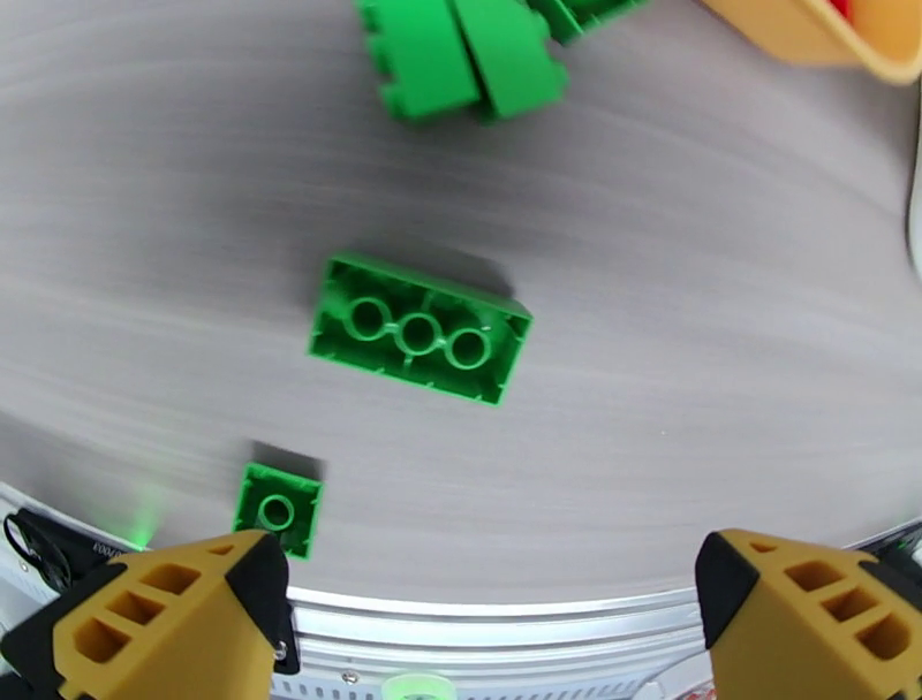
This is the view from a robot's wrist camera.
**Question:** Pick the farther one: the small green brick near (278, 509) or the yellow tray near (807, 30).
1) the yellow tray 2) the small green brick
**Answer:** 2)

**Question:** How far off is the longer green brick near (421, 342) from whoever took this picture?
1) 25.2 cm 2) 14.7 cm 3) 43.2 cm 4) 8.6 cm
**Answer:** 2)

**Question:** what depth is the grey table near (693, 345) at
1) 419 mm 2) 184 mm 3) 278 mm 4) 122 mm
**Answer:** 2)

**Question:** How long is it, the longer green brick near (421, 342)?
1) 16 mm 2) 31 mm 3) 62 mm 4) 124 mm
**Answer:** 3)

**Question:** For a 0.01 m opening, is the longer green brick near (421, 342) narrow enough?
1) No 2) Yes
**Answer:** 1)

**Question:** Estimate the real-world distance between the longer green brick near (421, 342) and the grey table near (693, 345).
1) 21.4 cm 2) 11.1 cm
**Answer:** 2)

